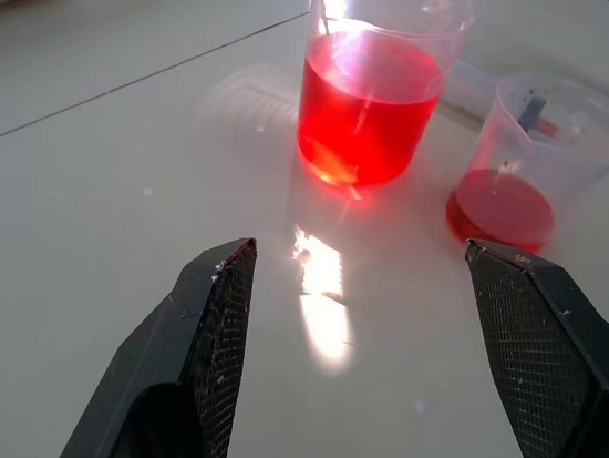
pixel [225, 101] depth (from camera): 336 mm.
line length pixel [203, 293] to pixel [329, 176]: 225 mm.
range to pixel [323, 26]: 232 mm.
farther from camera (pixel [329, 176] vs pixel [523, 89]): Pixel [329, 176].
closer one (pixel [484, 294], pixel [203, 293]): Pixel [203, 293].
pixel [486, 131] depth from viewpoint: 237 mm.
